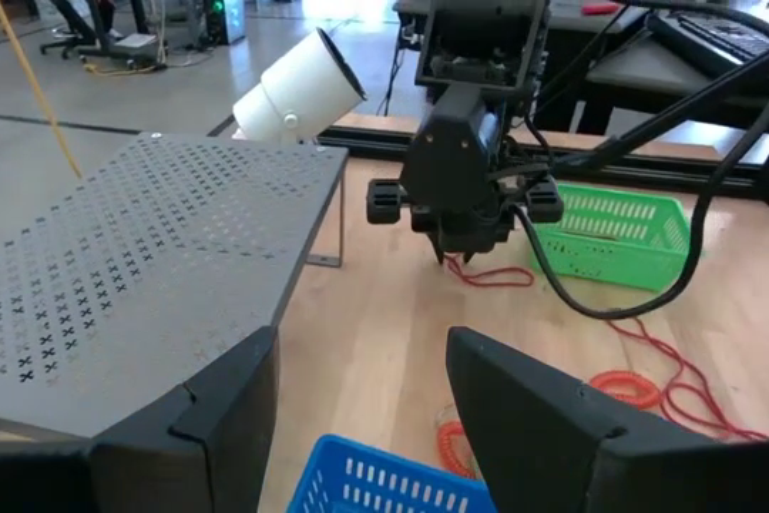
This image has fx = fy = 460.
wrist cam up-down from the gripper's centerline to the blue basket at pixel (358, 479): Down by 174 mm
lateral correction for the green basket at pixel (614, 244): Right by 272 mm
remaining gripper advance to the blue basket at pixel (358, 479): 130 mm
TCP to the green basket at pixel (614, 244) along tool axis: 328 mm
